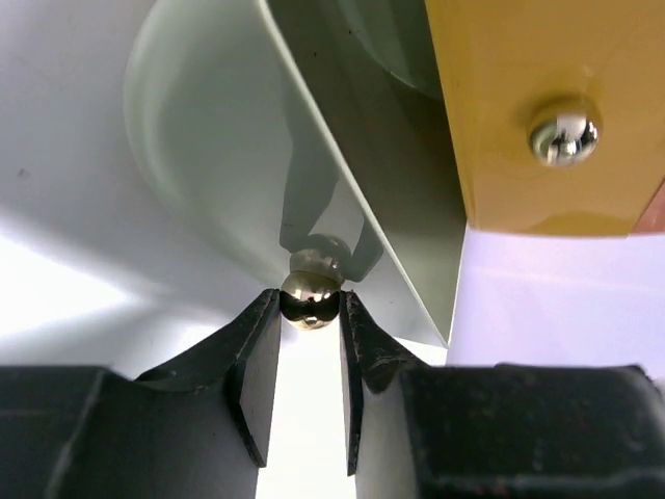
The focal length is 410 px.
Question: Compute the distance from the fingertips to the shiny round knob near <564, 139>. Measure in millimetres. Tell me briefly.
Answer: Close to 103 millimetres.

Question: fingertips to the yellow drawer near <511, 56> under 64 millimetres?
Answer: No.

